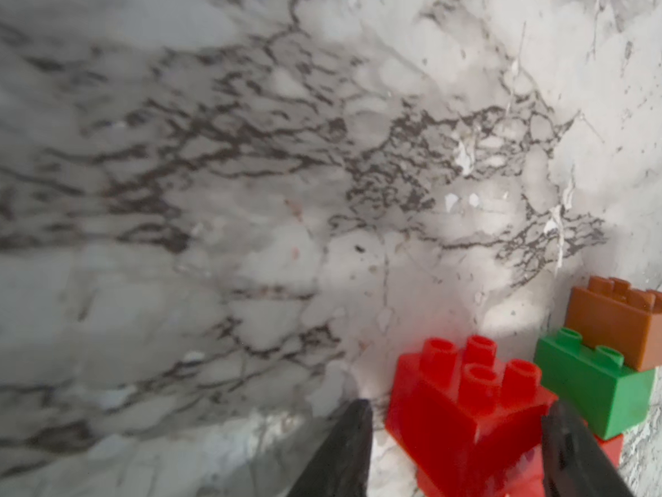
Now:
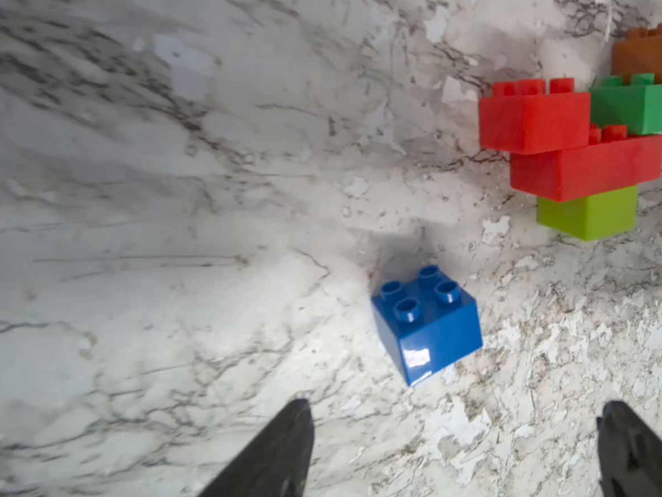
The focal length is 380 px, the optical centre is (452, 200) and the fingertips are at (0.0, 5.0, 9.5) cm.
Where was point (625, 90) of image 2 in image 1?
[588, 363]
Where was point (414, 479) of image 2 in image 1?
out of view
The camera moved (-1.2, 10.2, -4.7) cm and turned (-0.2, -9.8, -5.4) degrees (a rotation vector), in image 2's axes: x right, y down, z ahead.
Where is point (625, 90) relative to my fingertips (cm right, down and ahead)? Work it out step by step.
Match in image 1: (588, 363)
Lens distortion: small
With the camera's turn undone = (588, 363) rotated by (0.2, 9.8, 5.4) degrees = (649, 390)
Parallax in y = 390 − 90 = 300 px
Pixels from centre = 390 − 200 = 190 px
Depth = (focal length × move down − pixels from centre × move ahead) / parallax = (380 × 10.2 − 190 × (-4.7)) / 300 = (3876 − (-893)) / 300 = 4769 / 300 = 15.9 cm
Right of the camera ≈ 7.2 cm
Down from the camera ≈ -4.3 cm
Offset = (right, down, depth) − fingertips = (7.2, -4.3, 15.9) − (0.0, 5.0, 9.5) = (7.2, -9.3, 6.4) cm
Between the fingers? no
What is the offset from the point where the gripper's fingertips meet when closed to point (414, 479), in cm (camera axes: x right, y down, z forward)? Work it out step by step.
Match in image 1: out of view, so can't triangulate
Depth by eye ≈ 18.1 cm
Right of the camera ≈ -1.8 cm
Down from the camera ≈ 12.4 cm
Offset = (right, down, depth) − fingertips = (-1.8, 12.4, 18.1) − (0.0, 5.0, 9.5) = (-1.8, 7.4, 8.6) cm
Between the fingers? no
